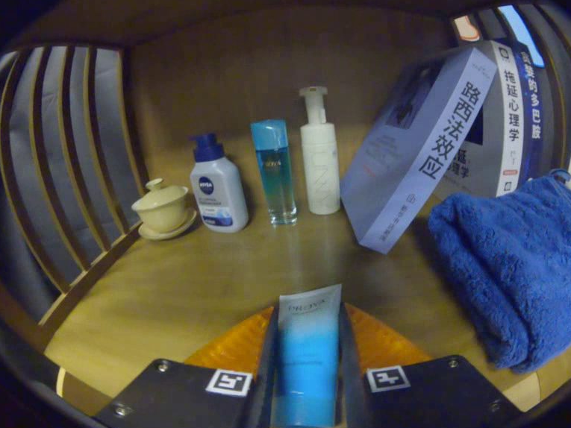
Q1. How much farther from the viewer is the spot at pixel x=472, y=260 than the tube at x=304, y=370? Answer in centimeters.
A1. Around 3.1 cm, I think.

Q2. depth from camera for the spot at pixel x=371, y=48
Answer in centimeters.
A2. Somewhere near 25.8 cm.

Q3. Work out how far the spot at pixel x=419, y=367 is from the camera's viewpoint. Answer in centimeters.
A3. Close to 5.6 cm.

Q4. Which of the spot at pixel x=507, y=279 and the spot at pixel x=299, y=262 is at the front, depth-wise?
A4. The spot at pixel x=507, y=279 is closer to the camera.

